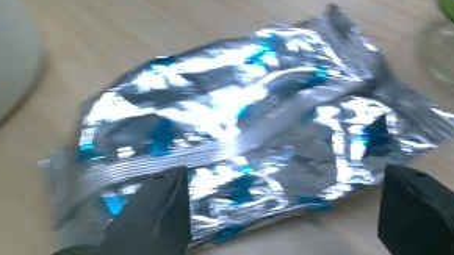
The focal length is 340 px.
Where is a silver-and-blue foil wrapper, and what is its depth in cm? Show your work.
Pixel: (277, 110)
Opposite edges: (52, 190), (405, 86)
Apparent size = √((405 - 52)² + (190 - 86)²) = 368 px
Actual size ≈ 17.4 cm
Distance = focal length × actual size / apparent size = 340 × 17.4 / 368 = 16.1 cm
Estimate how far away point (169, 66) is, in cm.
17.3
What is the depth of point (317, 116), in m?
0.154
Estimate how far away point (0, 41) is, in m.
0.159
